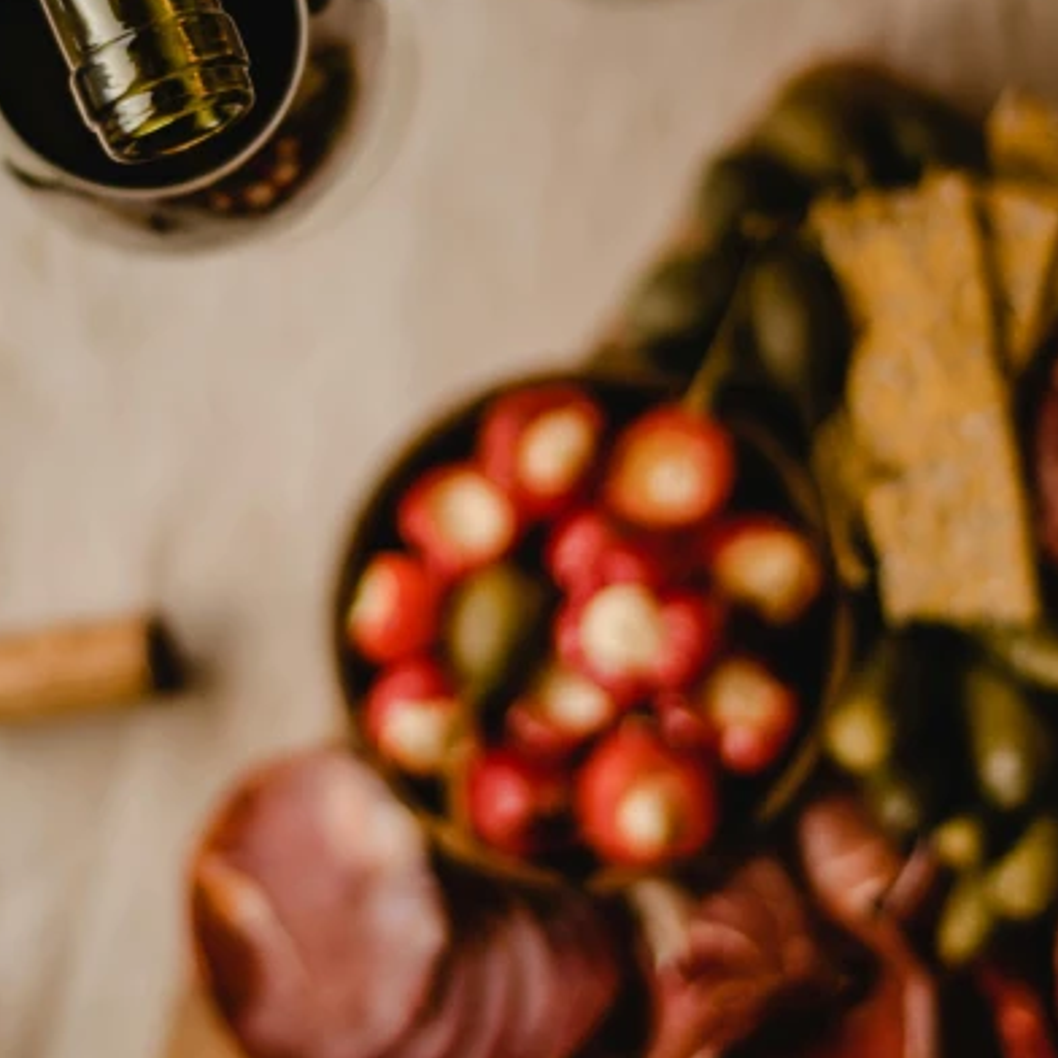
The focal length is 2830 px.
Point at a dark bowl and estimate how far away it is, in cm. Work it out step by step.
Position in the image: (754, 495)
Endpoints: (338, 587), (846, 635)
Size in the image = sqrt((846 - 338)**2 + (635 - 587)**2) = 510 px
Actual size ~ 9.9 cm
Depth = focal length * actual size / size in the image = 2830 * 9.9 / 510 = 54.9 cm
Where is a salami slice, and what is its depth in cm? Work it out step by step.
Position in the image: (387, 951)
Endpoints: (198, 854), (581, 1053)
Size in the image = sqrt((581 - 198)**2 + (1053 - 854)**2) = 432 px
Actual size ~ 8.8 cm
Depth = focal length * actual size / size in the image = 2830 * 8.8 / 432 = 57.6 cm
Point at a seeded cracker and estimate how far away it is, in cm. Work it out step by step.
Position in the image: (932, 406)
Endpoints: (894, 195), (970, 616)
Size in the image = sqrt((970 - 894)**2 + (616 - 195)**2) = 428 px
Actual size ~ 8.3 cm
Depth = focal length * actual size / size in the image = 2830 * 8.3 / 428 = 54.9 cm
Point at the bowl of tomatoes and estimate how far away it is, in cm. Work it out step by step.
Position in the image: (592, 627)
Endpoints: (441, 416), (738, 838)
Size in the image = sqrt((738 - 441)**2 + (838 - 416)**2) = 516 px
Actual size ~ 9.8 cm
Depth = focal length * actual size / size in the image = 2830 * 9.8 / 516 = 53.7 cm
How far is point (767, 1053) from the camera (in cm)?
57.2
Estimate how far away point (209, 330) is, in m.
0.590
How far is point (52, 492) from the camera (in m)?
0.591
